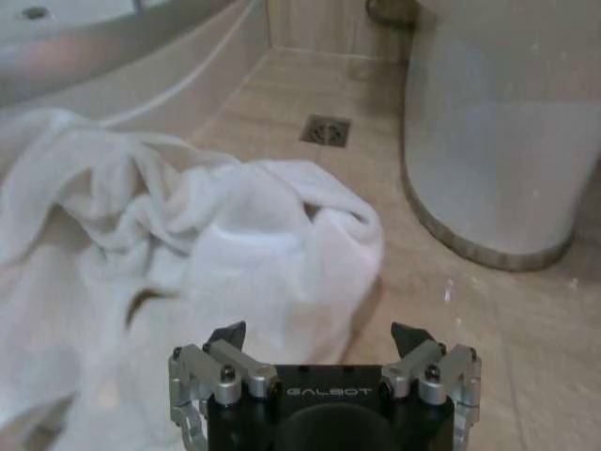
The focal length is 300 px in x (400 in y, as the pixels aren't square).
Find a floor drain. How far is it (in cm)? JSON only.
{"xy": [326, 129], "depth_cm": 70.9}
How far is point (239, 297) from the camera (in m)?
0.336
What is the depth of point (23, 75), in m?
0.461
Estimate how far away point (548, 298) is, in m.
0.416
